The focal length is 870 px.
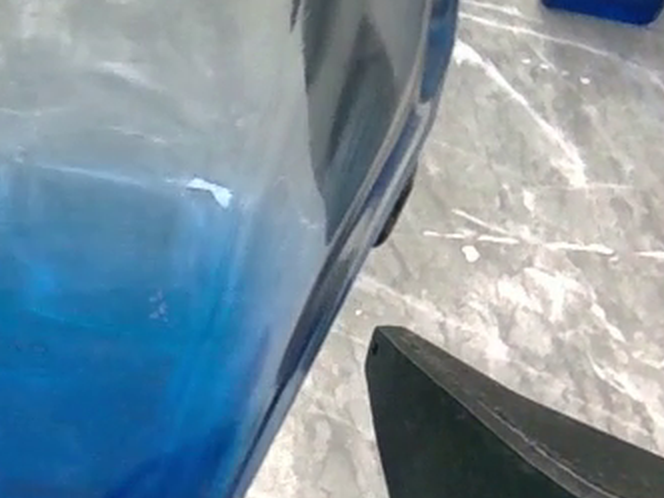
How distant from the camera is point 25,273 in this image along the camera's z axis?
0.10 m

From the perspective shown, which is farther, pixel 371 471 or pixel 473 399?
pixel 371 471

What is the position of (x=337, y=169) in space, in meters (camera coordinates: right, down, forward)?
(0.000, -0.009, 0.095)

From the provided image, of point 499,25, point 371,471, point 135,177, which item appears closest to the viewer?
point 135,177

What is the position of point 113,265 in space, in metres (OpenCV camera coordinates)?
(-0.026, 0.002, 0.102)

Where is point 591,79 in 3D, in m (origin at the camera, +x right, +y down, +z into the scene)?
(0.126, -0.086, 0.471)

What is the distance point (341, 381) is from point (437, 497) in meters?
0.24

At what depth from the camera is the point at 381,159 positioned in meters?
0.10

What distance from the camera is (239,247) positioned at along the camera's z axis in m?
0.10

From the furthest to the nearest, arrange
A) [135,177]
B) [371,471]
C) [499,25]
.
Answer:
[499,25] → [371,471] → [135,177]

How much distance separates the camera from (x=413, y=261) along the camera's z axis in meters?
0.39

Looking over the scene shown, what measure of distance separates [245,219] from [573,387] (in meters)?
0.30

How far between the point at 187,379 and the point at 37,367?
20mm

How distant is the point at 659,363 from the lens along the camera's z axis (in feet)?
1.28

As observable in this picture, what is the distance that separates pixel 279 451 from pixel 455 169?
0.16m

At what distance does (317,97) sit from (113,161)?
0.074 feet

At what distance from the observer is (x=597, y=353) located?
15.24 inches

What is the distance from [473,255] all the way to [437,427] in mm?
285

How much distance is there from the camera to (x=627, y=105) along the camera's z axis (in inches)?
18.35

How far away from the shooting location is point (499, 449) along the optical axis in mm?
101

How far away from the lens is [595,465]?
0.309ft

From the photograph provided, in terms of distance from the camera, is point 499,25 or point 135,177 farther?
point 499,25
